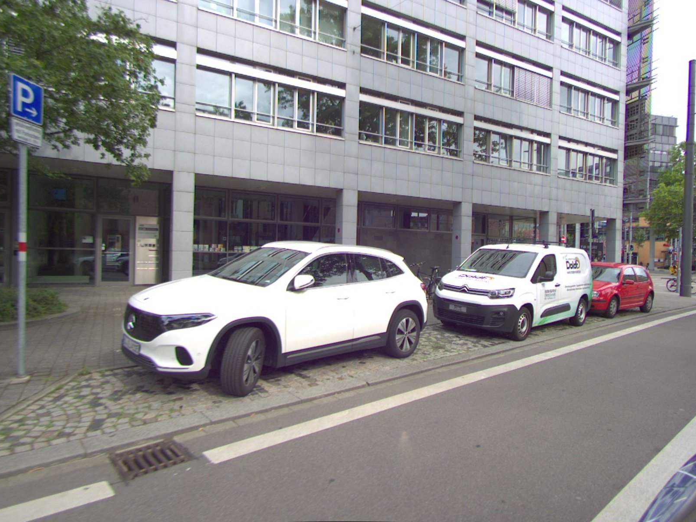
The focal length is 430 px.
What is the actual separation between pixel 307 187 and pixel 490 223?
38.0 ft

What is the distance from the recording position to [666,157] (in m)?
75.2

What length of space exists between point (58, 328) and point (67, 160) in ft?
23.0

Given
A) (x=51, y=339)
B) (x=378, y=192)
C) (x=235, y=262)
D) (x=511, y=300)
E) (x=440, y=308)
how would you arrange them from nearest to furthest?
(x=235, y=262)
(x=51, y=339)
(x=511, y=300)
(x=440, y=308)
(x=378, y=192)

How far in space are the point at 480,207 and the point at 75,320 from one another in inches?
742

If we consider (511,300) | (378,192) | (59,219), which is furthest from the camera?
(59,219)

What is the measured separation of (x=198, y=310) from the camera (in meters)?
4.35

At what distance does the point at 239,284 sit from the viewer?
16.0 ft

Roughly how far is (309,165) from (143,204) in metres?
10.8

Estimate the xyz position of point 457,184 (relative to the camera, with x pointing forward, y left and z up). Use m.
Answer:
(18.91, -4.82, 3.25)

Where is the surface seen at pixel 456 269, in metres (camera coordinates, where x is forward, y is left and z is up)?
(9.20, -2.31, -0.16)

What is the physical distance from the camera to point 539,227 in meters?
25.4

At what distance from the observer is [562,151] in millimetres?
23270

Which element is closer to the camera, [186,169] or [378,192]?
[186,169]

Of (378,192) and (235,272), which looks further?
(378,192)

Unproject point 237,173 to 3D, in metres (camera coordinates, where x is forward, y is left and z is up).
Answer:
(14.25, 3.67, 2.78)

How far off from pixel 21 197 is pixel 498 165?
18.7 meters

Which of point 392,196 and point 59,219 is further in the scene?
point 59,219

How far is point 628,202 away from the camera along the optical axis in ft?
84.9

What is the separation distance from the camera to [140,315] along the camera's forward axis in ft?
14.7

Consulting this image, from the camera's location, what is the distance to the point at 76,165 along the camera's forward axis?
12906mm

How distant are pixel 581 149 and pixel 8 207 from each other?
25.7 metres

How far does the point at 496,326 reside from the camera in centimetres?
786
